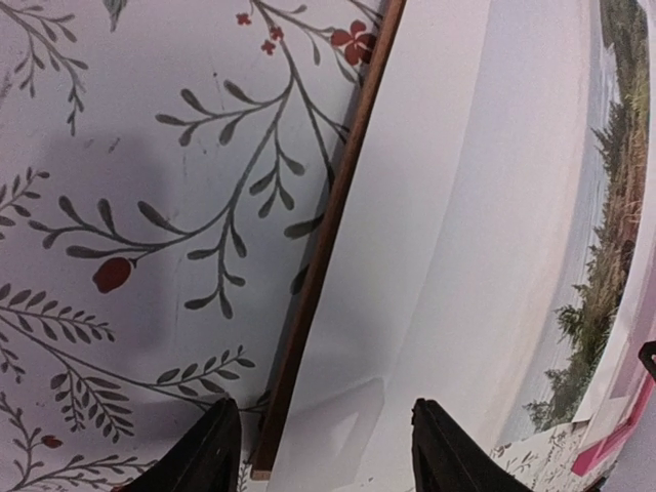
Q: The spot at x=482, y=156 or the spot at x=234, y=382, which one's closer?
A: the spot at x=234, y=382
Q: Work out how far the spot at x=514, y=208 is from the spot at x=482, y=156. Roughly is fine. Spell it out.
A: three centimetres
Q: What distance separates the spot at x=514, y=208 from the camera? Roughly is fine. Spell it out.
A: thirteen centimetres
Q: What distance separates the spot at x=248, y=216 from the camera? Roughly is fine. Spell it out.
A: nine centimetres
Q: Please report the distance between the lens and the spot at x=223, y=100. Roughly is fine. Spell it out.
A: eight centimetres
